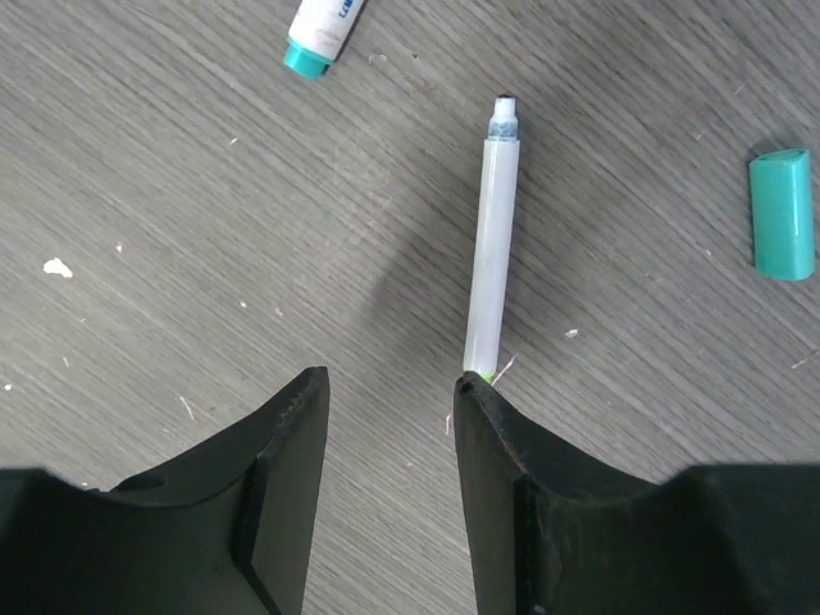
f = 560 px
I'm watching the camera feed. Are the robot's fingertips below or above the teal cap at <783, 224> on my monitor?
In the 2D image, the robot's fingertips are below the teal cap at <783, 224>.

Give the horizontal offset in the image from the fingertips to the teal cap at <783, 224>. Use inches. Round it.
Right 4 inches.

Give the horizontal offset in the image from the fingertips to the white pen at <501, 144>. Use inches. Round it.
Right 1 inch.

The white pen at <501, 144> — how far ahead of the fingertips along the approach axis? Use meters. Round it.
Around 0.04 meters.

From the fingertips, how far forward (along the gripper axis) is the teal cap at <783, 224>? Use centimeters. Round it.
Around 2 centimeters.

